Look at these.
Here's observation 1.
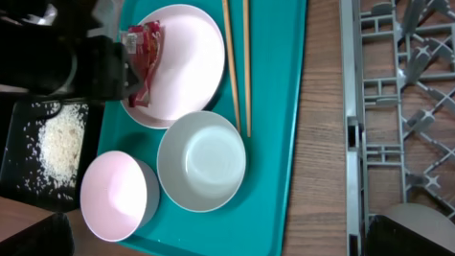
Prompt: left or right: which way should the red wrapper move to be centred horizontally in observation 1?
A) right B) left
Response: A

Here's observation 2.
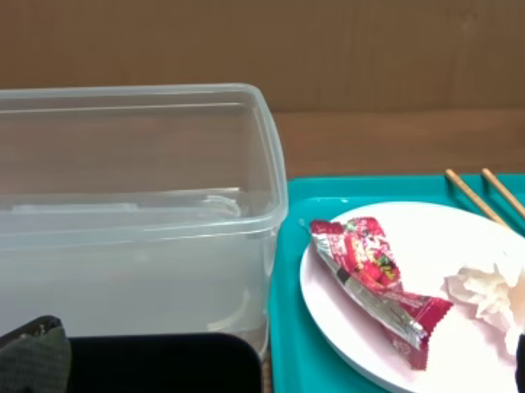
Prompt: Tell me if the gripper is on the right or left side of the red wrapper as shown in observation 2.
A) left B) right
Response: A

